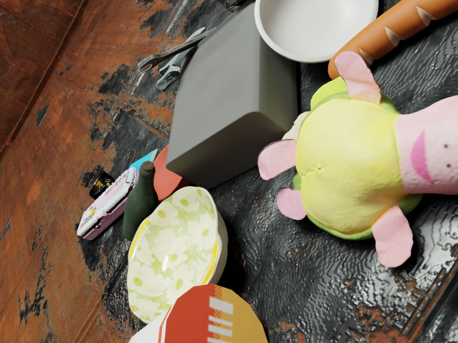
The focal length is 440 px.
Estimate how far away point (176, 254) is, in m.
0.56
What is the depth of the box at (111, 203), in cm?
90.7
